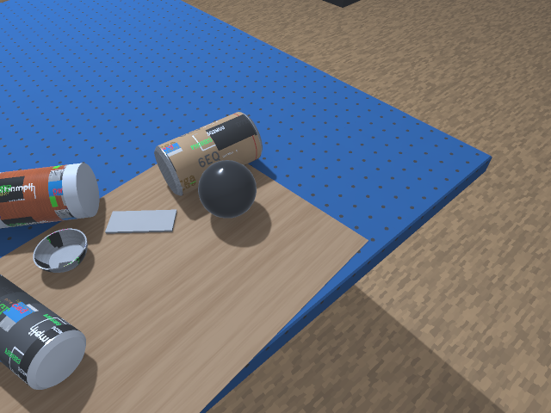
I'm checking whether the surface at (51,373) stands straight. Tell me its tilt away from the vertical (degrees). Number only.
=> 0
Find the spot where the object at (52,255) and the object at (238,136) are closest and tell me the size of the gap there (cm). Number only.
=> 11.1
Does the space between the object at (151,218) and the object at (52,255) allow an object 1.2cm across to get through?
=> Yes.
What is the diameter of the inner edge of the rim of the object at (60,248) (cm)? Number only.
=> 5.2
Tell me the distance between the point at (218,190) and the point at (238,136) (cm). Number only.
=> 9.2
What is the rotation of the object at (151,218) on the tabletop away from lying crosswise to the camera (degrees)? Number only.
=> 0
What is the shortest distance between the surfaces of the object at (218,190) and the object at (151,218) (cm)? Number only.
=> 3.9
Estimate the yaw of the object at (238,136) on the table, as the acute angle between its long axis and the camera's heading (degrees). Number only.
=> 57
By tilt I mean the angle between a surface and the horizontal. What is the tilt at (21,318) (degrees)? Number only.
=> 13
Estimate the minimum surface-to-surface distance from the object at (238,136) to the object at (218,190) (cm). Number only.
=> 0.5
